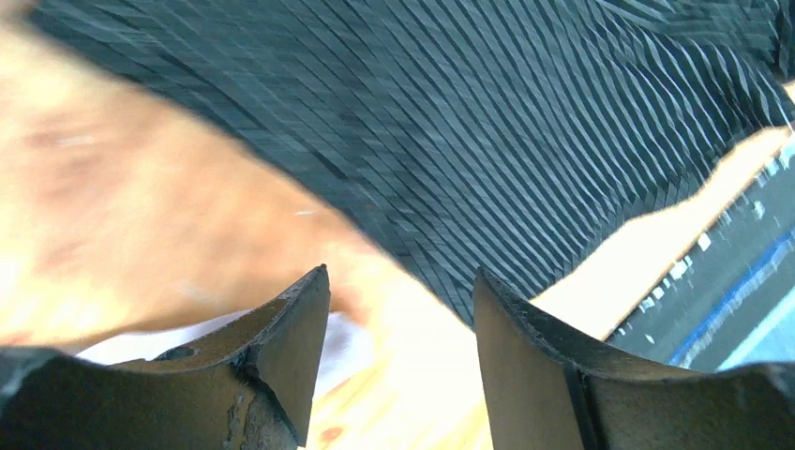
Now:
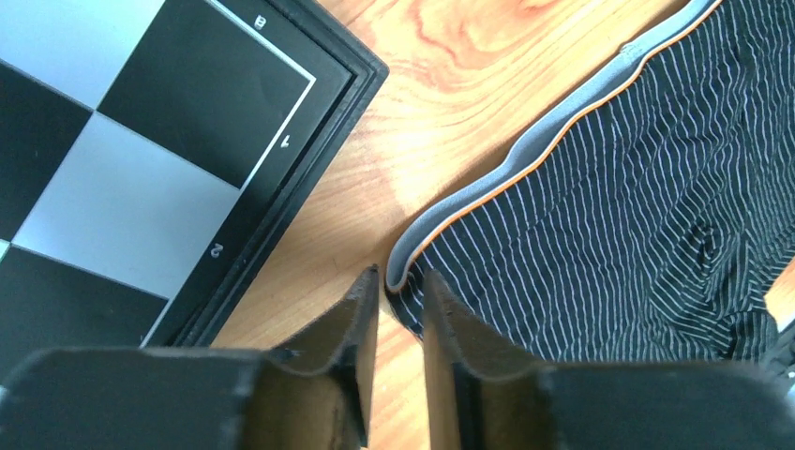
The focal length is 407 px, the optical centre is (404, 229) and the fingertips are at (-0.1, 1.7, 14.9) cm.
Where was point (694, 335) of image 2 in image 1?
[699, 35]
